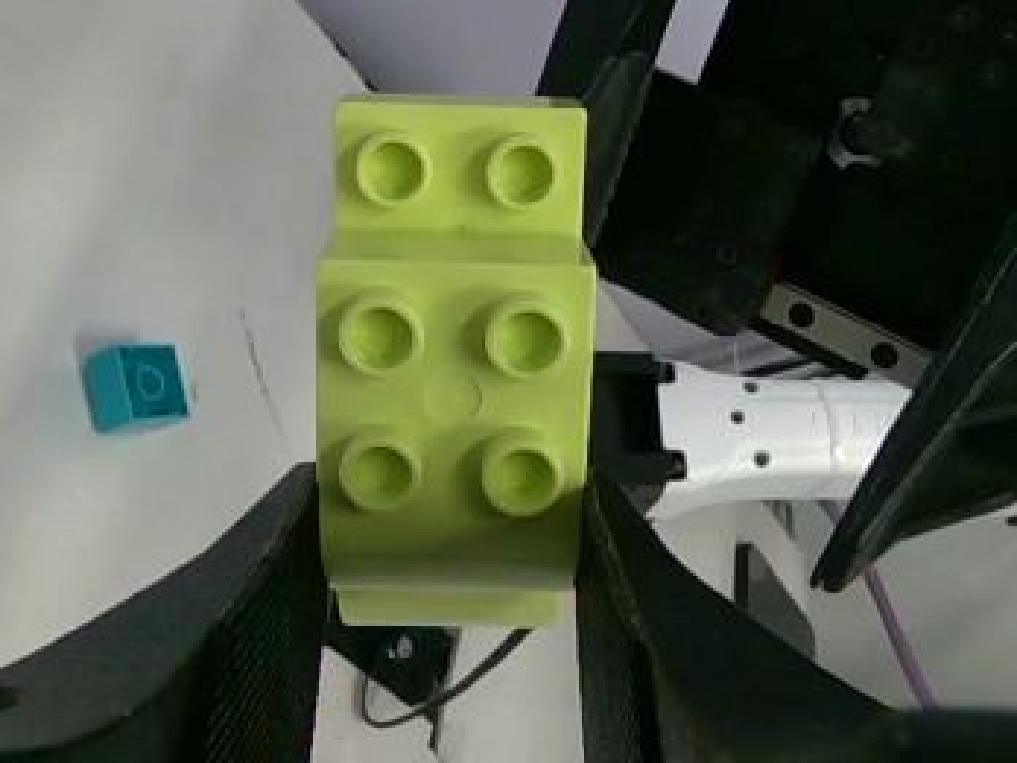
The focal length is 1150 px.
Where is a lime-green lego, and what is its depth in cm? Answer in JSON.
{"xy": [454, 290], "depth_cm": 12.6}
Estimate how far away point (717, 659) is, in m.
0.09
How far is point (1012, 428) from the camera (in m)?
0.22
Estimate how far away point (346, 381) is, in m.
0.13
